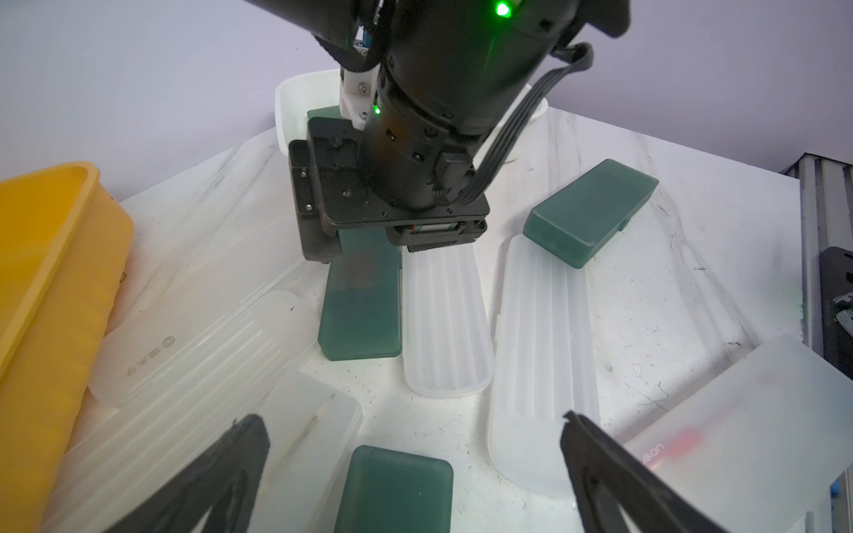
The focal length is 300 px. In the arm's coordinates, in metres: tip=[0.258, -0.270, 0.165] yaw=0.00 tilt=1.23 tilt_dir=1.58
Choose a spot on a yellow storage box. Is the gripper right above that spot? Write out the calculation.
Yellow storage box: pixel (66, 230)
Spot straight below the gripper: (427, 494)
Offset right in the image ~ -0.278 m
Offset up in the image ~ 0.149 m
Image right, in the arm's axes = (cos(yaw), sin(yaw)) = (cos(0.00), sin(0.00)) = (1.000, 0.000)
Image up, in the arm's axes = (-sin(yaw), cos(yaw)) = (0.000, 1.000)
Move = offset right * image right + offset up * image up = -0.278 * (1.000, 0.000) + 0.149 * (0.000, 1.000) = (-0.278, 0.149) m
Goal = tip + move = (0.258, -0.270) + (-0.278, 0.149) = (-0.020, -0.121) m
Length of the move = sqrt((-0.278)**2 + 0.149**2) = 0.315 m
Lined up (within 0.02 m)? 0.315 >= 0.02, so no
